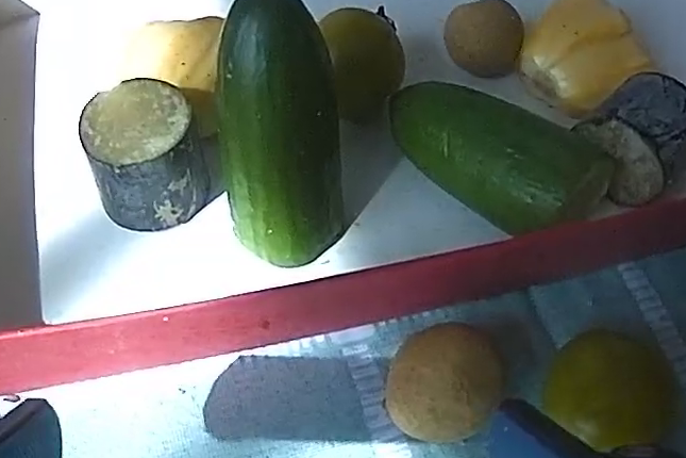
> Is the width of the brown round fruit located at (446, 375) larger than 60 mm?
No.
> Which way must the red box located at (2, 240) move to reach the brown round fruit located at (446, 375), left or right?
Right.
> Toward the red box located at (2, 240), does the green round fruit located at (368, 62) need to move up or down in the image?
Down.
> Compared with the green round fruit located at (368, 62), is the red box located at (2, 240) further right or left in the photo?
Left.
